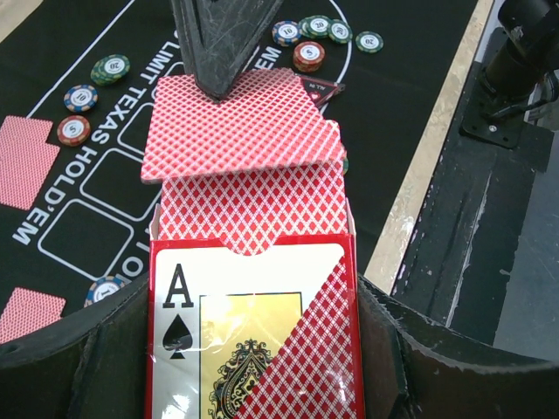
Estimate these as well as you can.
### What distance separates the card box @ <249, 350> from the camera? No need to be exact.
107mm

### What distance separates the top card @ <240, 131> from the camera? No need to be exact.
132mm

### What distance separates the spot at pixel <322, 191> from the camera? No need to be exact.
123mm

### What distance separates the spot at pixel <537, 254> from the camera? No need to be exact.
422mm

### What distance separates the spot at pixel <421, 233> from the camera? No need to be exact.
433mm

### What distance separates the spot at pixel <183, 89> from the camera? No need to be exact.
150mm

